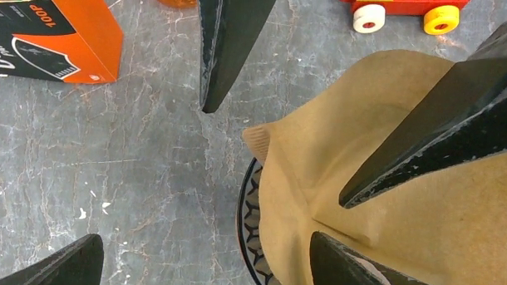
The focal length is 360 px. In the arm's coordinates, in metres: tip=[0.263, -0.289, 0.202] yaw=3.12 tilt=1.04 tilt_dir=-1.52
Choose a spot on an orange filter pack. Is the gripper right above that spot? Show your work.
Orange filter pack: pixel (50, 37)
Where the gripper would land: (234, 248)
Offset right in the picture ~ -0.136 m
Offset up in the picture ~ 0.165 m
Picture right, in the arm's axes = (cos(yaw), sin(yaw)) = (cos(3.12), sin(3.12)) = (-1.000, 0.022)
Picture up, in the arm's axes = (-sin(yaw), cos(yaw)) = (-0.022, -1.000)
Move = offset right * picture right + offset up * picture up = -0.136 * (-1.000, 0.022) + 0.165 * (-0.022, -1.000) = (0.132, -0.168) m
New position = tip + move = (0.263, -0.289) + (0.132, -0.168) = (0.395, -0.457) m
Distance to move = sqrt(0.132**2 + (-0.168)**2) = 0.214 m
Lined up (within 0.02 m)? 0.214 >= 0.02, so no
